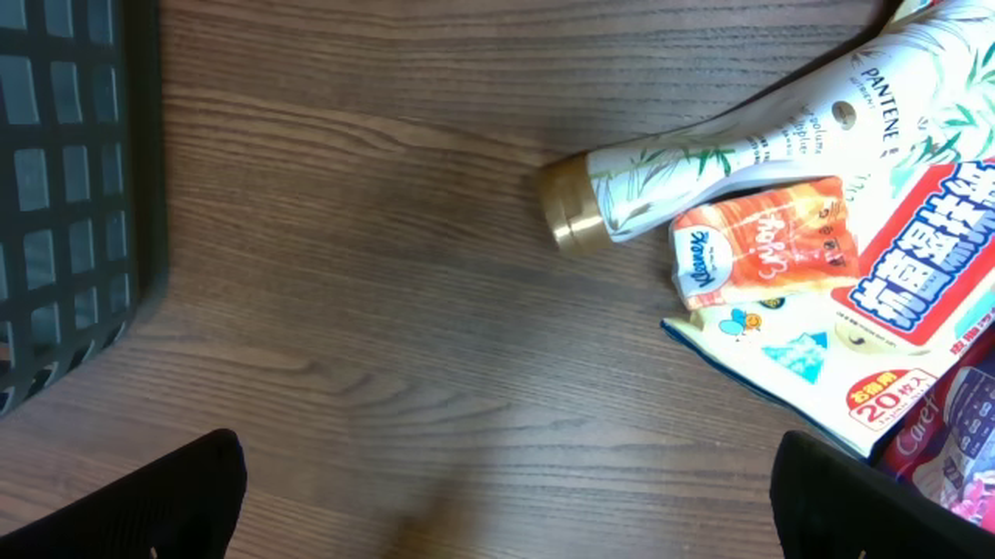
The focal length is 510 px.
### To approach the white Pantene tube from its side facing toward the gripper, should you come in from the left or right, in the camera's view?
Left

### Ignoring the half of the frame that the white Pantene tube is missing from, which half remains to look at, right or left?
Right

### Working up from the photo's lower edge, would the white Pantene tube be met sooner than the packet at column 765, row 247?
No

